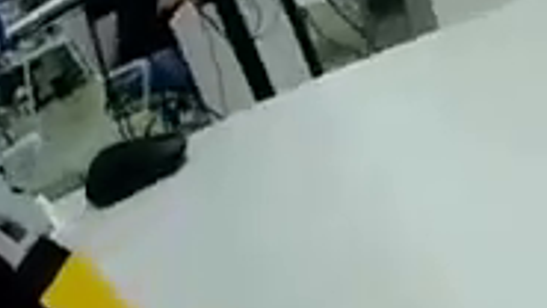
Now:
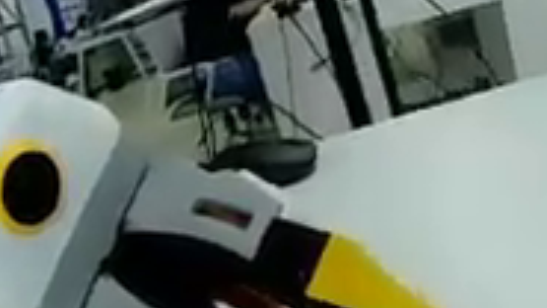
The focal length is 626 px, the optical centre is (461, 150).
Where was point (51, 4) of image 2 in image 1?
out of view
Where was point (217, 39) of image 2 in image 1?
[147, 36]
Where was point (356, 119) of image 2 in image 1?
[263, 101]
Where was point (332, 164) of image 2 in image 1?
[201, 151]
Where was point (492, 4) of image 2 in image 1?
out of view
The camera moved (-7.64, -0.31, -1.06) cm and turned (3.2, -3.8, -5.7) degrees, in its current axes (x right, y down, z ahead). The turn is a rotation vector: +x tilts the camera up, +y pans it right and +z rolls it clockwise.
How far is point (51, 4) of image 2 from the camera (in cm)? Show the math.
Same point in image 1: out of view, so can't triangulate
Estimated depth: about 490.3 cm
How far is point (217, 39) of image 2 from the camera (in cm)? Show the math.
Same point in image 1: (147, 36)
Lens distortion: too large to triangulate
Estimated depth: about 261.9 cm
